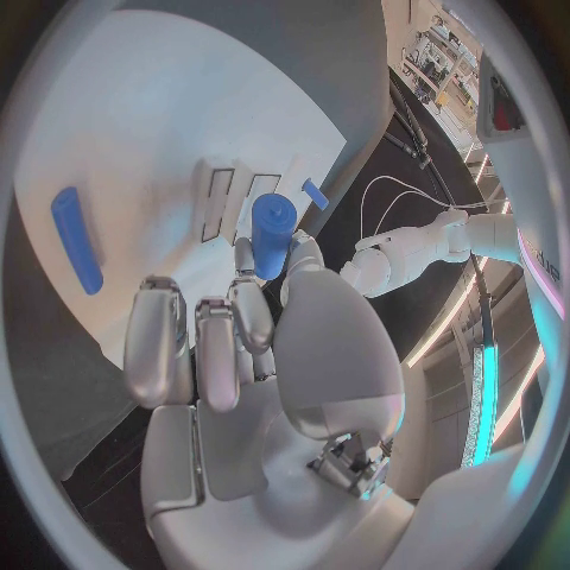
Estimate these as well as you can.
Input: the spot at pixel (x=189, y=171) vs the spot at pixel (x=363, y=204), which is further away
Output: the spot at pixel (x=363, y=204)
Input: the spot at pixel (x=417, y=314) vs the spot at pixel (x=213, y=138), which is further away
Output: the spot at pixel (x=417, y=314)
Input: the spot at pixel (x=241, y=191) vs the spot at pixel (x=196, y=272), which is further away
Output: the spot at pixel (x=196, y=272)
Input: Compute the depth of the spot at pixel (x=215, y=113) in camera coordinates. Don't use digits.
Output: seventy-three millimetres
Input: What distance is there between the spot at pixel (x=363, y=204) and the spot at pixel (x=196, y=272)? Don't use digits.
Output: six hundred sixty-six millimetres
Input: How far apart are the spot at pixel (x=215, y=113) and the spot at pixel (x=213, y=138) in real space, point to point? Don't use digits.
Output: fourteen millimetres
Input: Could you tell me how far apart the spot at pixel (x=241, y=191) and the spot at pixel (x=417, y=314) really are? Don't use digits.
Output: one thousand one hundred thirty-four millimetres
